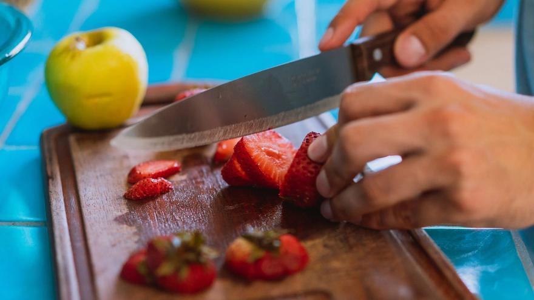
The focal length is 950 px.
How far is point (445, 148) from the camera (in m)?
0.54
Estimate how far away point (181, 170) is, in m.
0.69
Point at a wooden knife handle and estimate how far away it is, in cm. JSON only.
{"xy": [384, 52], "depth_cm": 72.5}
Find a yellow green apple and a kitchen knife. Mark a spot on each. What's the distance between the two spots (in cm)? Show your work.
Yellow green apple: pixel (97, 77), depth ≈ 73.1 cm
Kitchen knife: pixel (264, 97), depth ≈ 67.7 cm
Offset in the image plane ≈ 12.9 cm
Depth offset = 73.1 - 67.7 = 5.4 cm
Distance = √(offset in the image plane² + depth offset²) = √(12.9² + 5.4²) = 14.0 cm
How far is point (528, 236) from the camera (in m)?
0.64
